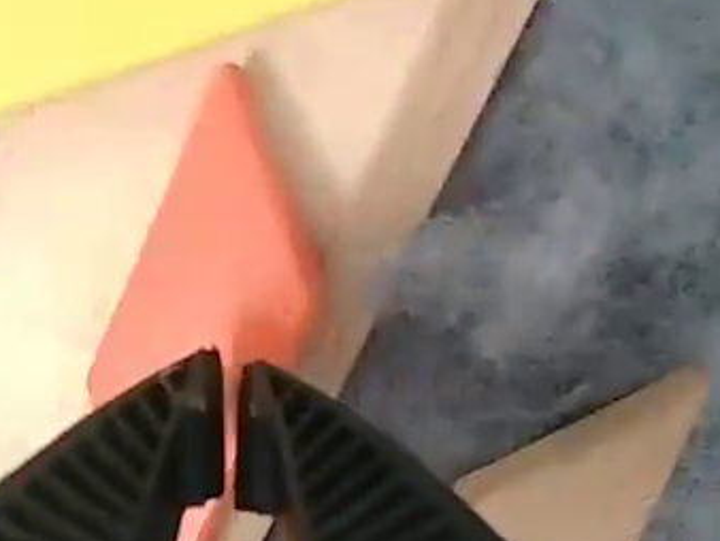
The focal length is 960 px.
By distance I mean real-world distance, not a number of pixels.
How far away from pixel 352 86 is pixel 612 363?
2.28 inches

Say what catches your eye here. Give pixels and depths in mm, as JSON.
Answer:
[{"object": "plain wooden triangle", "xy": [582, 488], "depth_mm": 147}]

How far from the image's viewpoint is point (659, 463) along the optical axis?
148 millimetres

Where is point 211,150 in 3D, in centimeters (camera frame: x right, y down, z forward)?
(-2.0, -1.7, 13.1)

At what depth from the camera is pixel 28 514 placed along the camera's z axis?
9.2cm

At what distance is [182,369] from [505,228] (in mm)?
54

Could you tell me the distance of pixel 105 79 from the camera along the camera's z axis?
0.405 feet

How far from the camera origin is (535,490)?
5.77 inches

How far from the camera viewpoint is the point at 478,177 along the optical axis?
0.142 metres

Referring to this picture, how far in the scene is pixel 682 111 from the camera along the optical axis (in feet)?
0.468

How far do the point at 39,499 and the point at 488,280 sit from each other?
76 mm

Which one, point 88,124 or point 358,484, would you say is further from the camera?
point 88,124

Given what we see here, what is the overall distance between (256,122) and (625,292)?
0.200 ft

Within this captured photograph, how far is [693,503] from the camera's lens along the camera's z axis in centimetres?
15.8

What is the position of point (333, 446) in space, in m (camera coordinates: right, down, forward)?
(-0.003, 0.019, 0.108)

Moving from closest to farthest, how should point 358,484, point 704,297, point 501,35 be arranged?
1. point 358,484
2. point 501,35
3. point 704,297

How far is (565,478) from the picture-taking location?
0.146 meters

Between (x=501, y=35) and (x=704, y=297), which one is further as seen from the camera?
(x=704, y=297)
